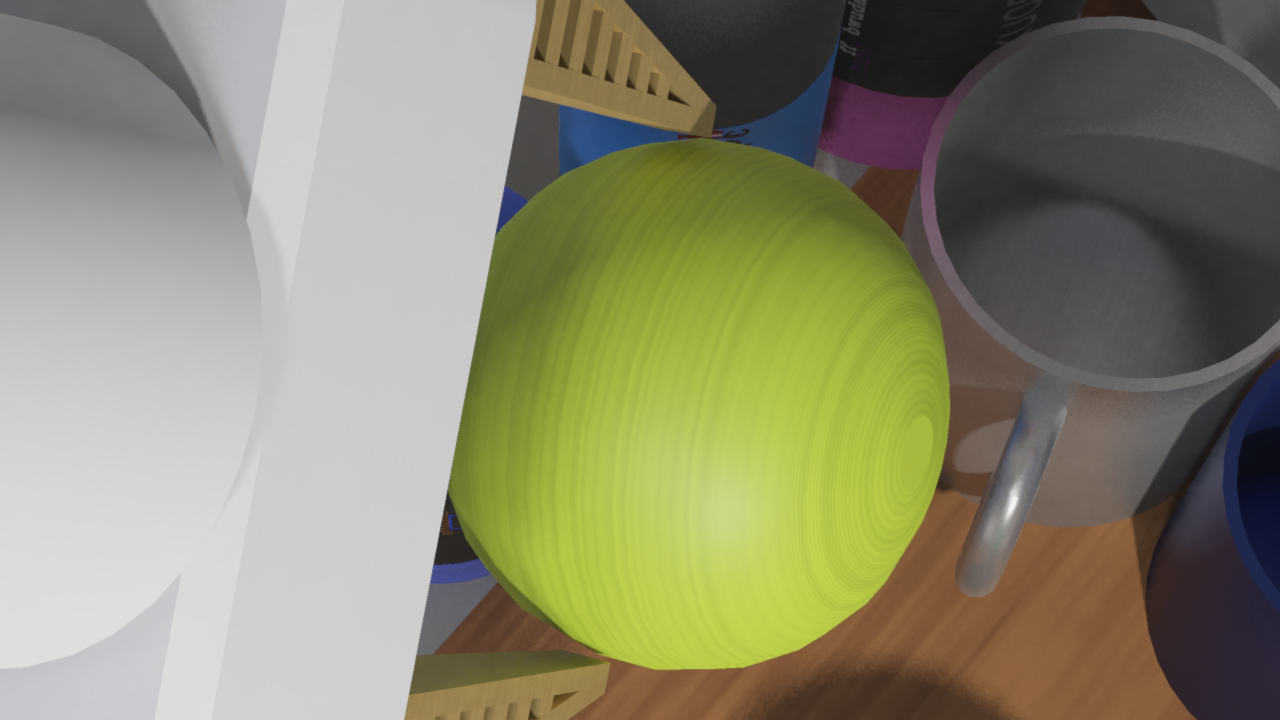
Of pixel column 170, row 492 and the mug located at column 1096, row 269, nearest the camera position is pixel column 170, row 492.
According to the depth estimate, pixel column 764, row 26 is 58 cm from the camera.
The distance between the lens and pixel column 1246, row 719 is 66 cm.
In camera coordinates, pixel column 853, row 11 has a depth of 67 cm.
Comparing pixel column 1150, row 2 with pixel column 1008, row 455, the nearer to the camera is pixel column 1008, row 455.
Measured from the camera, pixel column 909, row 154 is 73 cm away.
